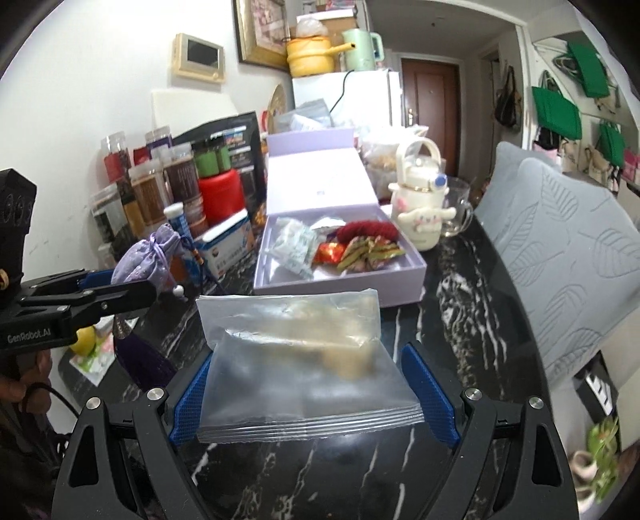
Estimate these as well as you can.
Can you tell me whether the surface at [289, 171] or the surface at [315, 245] is closer to the camera?
Answer:
the surface at [315, 245]
For the log: distance between the surface at [319, 469] and the surface at [484, 99]?
Answer:
about 362.5 centimetres
Determine whether the surface at [418, 447] is positioned at a distance of less than 10 centimetres from the camera.
Answer:
no
whats closer to the camera the surface at [352, 149] or the surface at [319, 469]
Answer:
the surface at [319, 469]
What distance is the surface at [169, 259] from the camera at?
Answer:
about 14.9 centimetres
Would the surface at [484, 99] be more than 90 centimetres from the camera in this shot?
Answer:
yes
